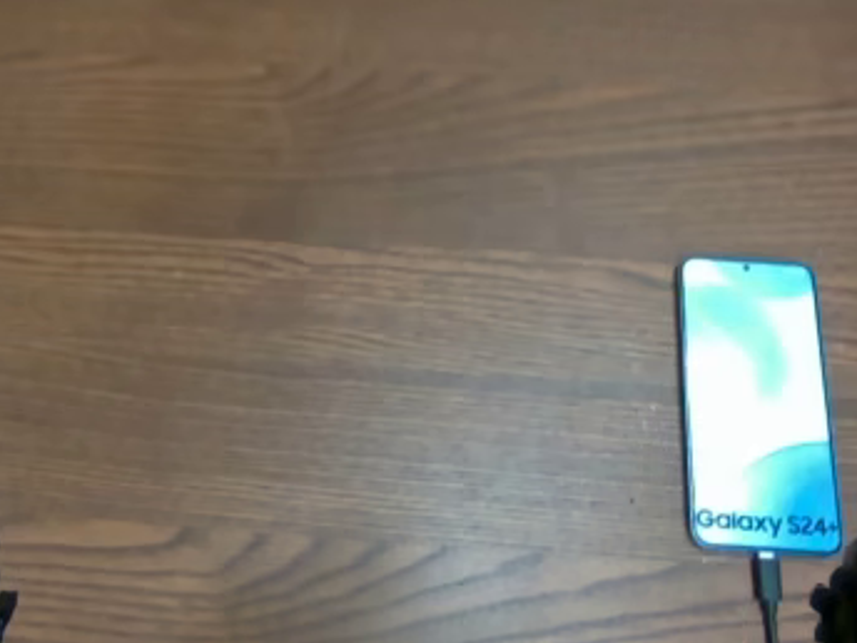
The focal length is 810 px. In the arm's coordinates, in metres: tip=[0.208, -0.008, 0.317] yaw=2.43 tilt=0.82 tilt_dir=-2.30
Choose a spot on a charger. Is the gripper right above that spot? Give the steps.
Charger: pixel (768, 579)
Going straight down, the gripper lands at: (371, 598)
Gap right in the picture ≈ 0.199 m
Gap up in the picture ≈ 0.010 m
Picture right, in the arm's axes = (cos(yaw), sin(yaw)) = (cos(2.43), sin(2.43)) = (-0.757, 0.653)
Picture up, in the arm's axes = (-sin(yaw), cos(yaw)) = (-0.653, -0.757)
Move = gap right × picture right + gap up × picture up = 0.199 × (-0.757, 0.653) + 0.010 × (-0.653, -0.757) = (-0.157, 0.122) m
Target = tip + move = (0.208, -0.008) + (-0.157, 0.122) = (0.051, 0.114) m
Length of the move = √((-0.157)² + 0.122²) = 0.199 m
Lined up (within 0.02 m)? 0.199 ≥ 0.02, so no
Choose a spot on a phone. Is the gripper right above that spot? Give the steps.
Phone: pixel (753, 402)
Going straight down, the gripper lands at: (371, 598)
Gap right in the picture ≈ 0.203 m
Gap up in the picture ≈ 0.100 m
Picture right, in the arm's axes = (cos(yaw), sin(yaw)) = (cos(2.43), sin(2.43)) = (-0.757, 0.653)
Picture up, in the arm's axes = (-sin(yaw), cos(yaw)) = (-0.653, -0.757)
Move = gap right × picture right + gap up × picture up = 0.203 × (-0.757, 0.653) + 0.100 × (-0.653, -0.757) = (-0.219, 0.057) m
Target = tip + move = (0.208, -0.008) + (-0.219, 0.057) = (-0.011, 0.049) m
Length of the move = √((-0.219)² + 0.057²) = 0.226 m
Lined up (within 0.02 m)? 0.226 ≥ 0.02, so no
